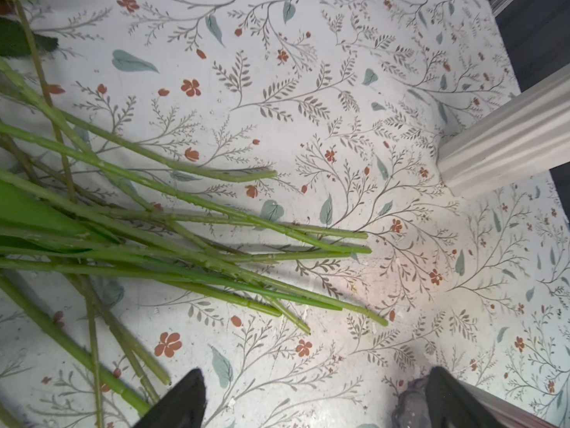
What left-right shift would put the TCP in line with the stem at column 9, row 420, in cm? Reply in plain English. The left/right gap between the gripper fingers and the stem at column 9, row 420 measures 17.2 centimetres to the left.
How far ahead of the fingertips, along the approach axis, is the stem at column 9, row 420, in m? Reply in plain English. Counting only the direction the gripper points, the stem at column 9, row 420 is ahead of the jaw tips by 0.028 metres.
